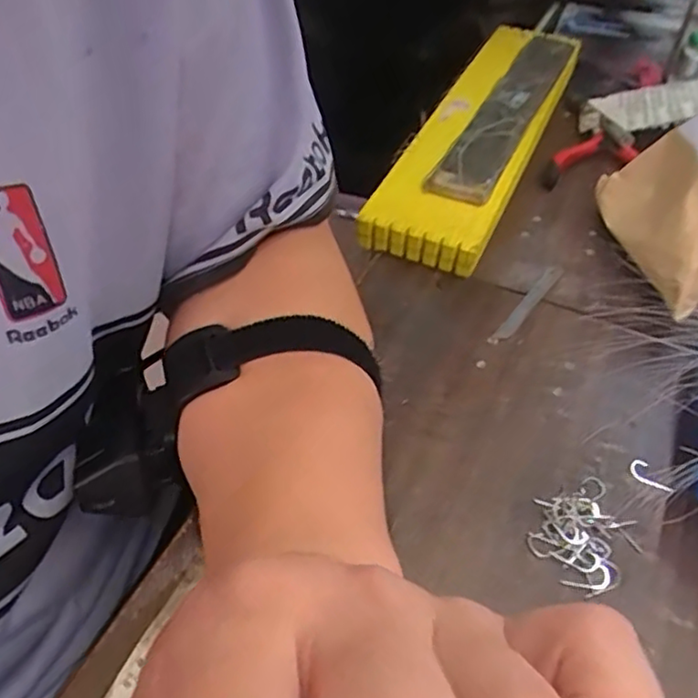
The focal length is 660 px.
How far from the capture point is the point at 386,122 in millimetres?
767

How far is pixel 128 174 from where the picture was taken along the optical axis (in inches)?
10.29

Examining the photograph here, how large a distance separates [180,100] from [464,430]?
203mm

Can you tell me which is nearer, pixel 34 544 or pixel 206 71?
pixel 206 71

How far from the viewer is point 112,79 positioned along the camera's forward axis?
237mm

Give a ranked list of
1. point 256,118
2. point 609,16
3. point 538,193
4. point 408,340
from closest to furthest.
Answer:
1. point 256,118
2. point 408,340
3. point 538,193
4. point 609,16

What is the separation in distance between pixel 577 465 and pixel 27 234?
264 mm

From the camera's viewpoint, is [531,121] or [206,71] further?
[531,121]

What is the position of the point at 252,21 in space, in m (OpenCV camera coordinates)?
(-0.041, -0.139, 0.279)

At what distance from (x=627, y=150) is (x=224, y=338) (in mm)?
376

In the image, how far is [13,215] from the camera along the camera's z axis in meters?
0.224

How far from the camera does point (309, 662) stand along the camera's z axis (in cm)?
11.6

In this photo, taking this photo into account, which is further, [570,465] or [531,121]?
[531,121]

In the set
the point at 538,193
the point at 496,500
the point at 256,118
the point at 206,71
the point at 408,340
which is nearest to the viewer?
the point at 206,71

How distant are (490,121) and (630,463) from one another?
30.1 cm

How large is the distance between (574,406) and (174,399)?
205mm

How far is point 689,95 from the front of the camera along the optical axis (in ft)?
1.804

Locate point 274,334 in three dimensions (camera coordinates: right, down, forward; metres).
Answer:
(-0.032, -0.006, 0.279)

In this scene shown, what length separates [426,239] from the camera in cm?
41.3

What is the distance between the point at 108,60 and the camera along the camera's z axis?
23.2 centimetres

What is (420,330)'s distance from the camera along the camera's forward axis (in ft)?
1.294

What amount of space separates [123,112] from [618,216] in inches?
13.00

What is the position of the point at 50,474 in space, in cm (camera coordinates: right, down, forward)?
(-13.3, 5.6, 29.3)
